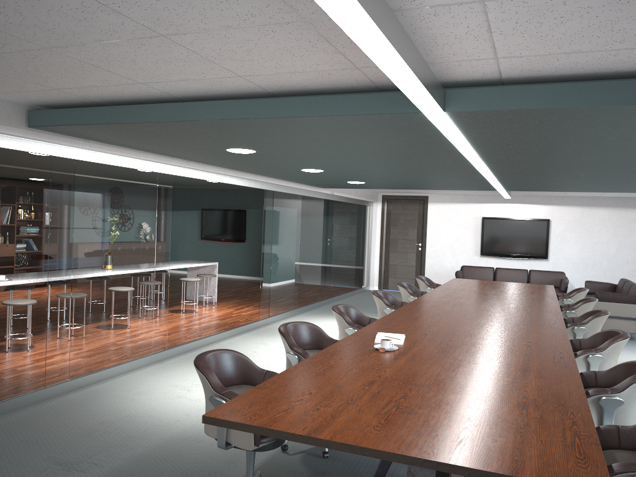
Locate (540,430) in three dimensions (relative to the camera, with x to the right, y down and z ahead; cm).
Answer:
(83, 71, 205)

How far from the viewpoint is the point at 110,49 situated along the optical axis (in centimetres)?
249

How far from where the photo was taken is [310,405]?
7.28ft

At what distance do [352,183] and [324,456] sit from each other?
479cm

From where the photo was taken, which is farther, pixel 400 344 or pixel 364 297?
pixel 364 297

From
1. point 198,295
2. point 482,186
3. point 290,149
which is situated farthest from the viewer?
point 198,295

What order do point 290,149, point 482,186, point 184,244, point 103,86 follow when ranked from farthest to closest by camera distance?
point 184,244, point 482,186, point 290,149, point 103,86

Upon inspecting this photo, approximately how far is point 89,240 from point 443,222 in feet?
28.4

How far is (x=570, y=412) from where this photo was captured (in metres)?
2.27

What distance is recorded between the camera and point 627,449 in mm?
2247

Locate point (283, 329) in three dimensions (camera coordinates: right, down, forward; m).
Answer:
(-0.22, 0.59, 3.59)

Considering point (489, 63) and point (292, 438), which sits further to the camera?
point (489, 63)

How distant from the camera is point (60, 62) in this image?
9.00 feet

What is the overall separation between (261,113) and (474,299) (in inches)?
141

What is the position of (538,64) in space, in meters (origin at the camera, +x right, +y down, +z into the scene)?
(0.98, -0.78, 2.46)

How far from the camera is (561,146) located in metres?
3.76

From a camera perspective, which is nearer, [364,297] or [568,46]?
[568,46]

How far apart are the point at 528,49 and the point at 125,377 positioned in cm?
421

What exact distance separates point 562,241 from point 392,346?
896cm

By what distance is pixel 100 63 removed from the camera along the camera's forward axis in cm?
273

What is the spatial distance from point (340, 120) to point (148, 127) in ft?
4.40

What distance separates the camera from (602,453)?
1855 mm

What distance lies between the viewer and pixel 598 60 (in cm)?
237
